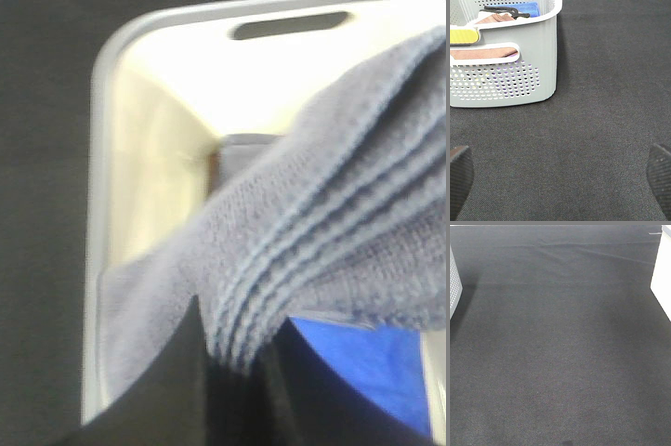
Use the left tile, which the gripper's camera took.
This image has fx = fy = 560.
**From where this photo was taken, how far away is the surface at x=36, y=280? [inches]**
18.6 inches

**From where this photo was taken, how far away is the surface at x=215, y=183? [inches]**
19.1 inches

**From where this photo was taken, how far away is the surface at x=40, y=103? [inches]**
20.8 inches

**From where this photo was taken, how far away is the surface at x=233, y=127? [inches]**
19.5 inches

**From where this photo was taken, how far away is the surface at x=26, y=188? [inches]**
19.7 inches

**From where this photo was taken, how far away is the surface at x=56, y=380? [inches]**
17.6 inches

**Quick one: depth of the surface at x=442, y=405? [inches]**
17.6 inches

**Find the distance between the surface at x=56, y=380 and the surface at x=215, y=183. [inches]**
8.0 inches

